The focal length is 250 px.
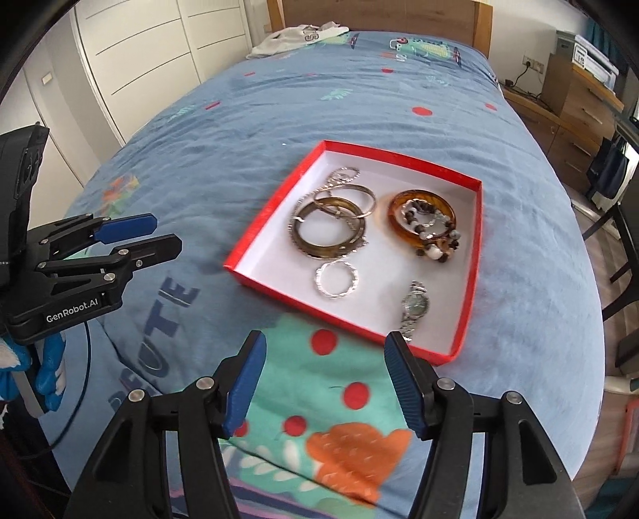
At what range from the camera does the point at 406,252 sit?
0.231m

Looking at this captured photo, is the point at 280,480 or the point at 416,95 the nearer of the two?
the point at 280,480

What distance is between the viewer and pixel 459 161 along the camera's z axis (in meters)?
0.293

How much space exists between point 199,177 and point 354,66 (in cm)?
69.2

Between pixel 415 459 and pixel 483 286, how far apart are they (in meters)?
0.161

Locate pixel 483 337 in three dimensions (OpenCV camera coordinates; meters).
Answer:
(0.133, 0.056, 0.172)

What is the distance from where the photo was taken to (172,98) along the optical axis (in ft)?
3.321

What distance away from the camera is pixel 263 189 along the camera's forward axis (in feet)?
0.952

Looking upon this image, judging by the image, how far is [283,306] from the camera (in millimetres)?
209

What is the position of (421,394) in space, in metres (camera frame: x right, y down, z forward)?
(0.031, 0.039, 0.068)

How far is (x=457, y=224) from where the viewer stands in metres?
0.233

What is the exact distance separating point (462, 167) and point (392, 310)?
0.788ft

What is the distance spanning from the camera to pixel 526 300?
0.180 metres

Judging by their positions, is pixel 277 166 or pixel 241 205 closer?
pixel 241 205

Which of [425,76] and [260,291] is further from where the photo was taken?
[425,76]

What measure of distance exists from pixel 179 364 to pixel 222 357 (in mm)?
55

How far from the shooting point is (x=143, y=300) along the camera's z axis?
240mm

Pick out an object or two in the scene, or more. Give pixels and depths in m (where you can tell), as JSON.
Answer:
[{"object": "beaded bracelet", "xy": [435, 243]}, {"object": "silver ring", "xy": [337, 279]}, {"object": "brown bangle", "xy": [332, 249]}, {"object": "red box", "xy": [471, 255], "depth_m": 0.196}]
